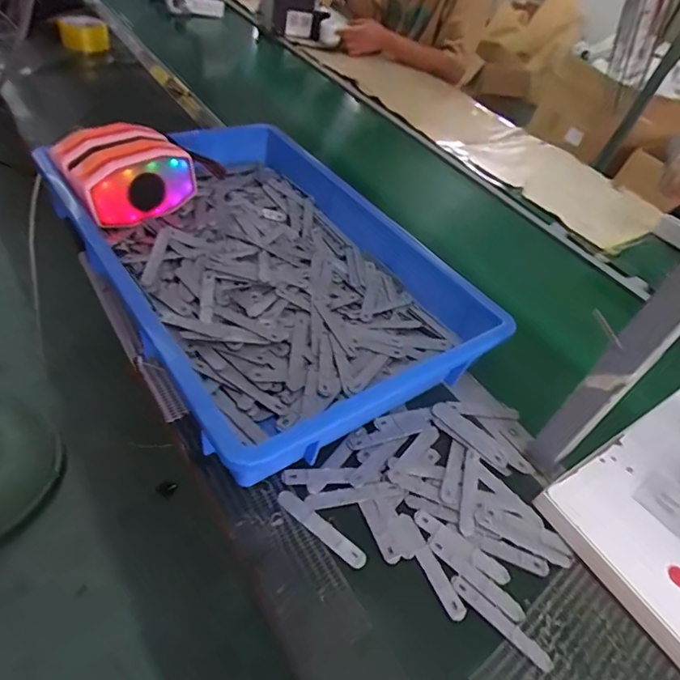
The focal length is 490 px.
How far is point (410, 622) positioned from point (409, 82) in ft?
4.38

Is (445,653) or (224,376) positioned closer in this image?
(445,653)

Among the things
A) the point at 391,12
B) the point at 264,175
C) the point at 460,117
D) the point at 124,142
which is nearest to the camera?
the point at 124,142

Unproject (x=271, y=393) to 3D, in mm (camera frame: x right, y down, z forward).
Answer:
(-72, 57, 516)

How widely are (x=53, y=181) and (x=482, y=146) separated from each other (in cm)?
91.8

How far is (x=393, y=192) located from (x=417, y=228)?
0.15 meters

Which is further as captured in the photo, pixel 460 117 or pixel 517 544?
pixel 460 117

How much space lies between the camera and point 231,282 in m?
0.60

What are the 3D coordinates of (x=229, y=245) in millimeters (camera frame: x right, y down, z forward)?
(-152, -130, 675)

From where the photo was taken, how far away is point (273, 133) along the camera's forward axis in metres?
0.87

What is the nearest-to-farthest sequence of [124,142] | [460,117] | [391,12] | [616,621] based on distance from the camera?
[616,621]
[124,142]
[460,117]
[391,12]

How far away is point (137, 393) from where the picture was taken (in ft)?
5.41

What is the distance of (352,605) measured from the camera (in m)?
0.40

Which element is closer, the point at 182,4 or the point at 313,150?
the point at 182,4

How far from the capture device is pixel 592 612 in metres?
0.43

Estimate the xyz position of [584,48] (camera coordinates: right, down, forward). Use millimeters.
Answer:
(1126, -1342, 2250)

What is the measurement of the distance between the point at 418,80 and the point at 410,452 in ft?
3.98

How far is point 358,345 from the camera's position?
1.903 feet

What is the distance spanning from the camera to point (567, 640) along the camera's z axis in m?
0.41

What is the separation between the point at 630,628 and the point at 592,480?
128mm

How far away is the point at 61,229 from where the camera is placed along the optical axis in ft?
4.00

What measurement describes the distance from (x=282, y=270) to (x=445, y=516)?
1.210 ft

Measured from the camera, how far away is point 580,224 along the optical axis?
0.96 m
